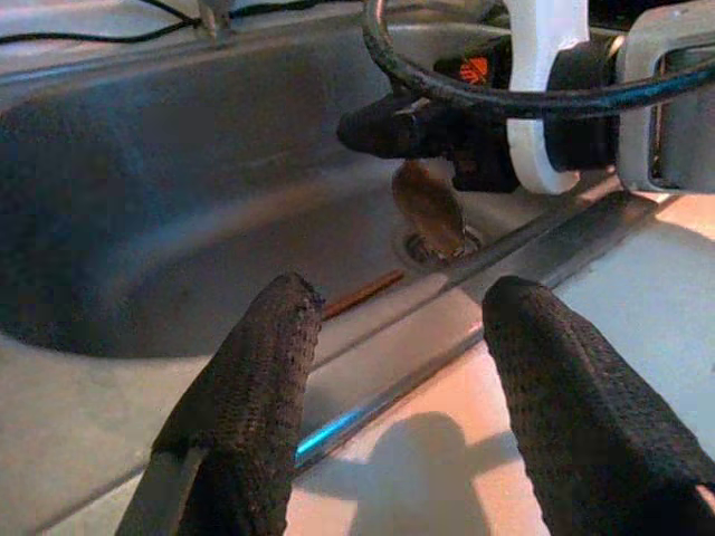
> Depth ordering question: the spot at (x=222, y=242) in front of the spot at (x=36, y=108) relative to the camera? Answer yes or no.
No
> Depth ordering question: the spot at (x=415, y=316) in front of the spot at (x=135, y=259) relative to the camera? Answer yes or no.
Yes
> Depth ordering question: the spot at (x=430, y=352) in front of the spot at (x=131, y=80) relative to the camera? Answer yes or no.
Yes
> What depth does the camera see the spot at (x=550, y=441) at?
Somewhere near 7.1 cm.
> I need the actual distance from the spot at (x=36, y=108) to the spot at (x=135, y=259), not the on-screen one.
Close to 14.3 cm.
